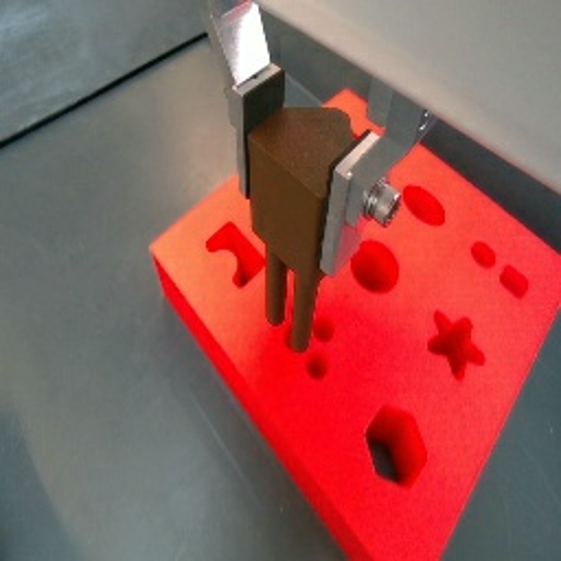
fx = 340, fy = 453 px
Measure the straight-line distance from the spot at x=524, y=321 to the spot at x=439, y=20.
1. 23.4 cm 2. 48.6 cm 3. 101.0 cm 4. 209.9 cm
1
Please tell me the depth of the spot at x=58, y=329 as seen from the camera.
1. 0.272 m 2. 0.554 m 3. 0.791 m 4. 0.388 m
1
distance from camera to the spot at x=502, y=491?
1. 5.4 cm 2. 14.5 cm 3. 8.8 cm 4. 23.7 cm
4
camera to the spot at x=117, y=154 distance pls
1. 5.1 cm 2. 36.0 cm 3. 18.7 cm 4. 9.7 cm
2
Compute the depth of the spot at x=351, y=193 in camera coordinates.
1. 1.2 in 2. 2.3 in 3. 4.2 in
3
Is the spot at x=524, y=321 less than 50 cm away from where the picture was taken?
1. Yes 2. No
1
